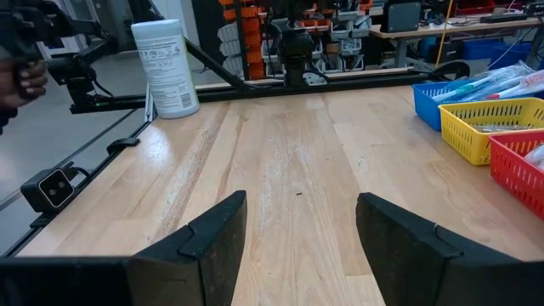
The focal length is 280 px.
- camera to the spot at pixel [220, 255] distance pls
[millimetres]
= 71
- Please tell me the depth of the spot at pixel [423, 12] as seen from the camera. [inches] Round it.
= 91
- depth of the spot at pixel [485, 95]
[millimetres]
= 468
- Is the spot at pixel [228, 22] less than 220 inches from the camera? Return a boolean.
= true
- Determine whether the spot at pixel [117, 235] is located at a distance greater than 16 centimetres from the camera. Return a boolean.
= true
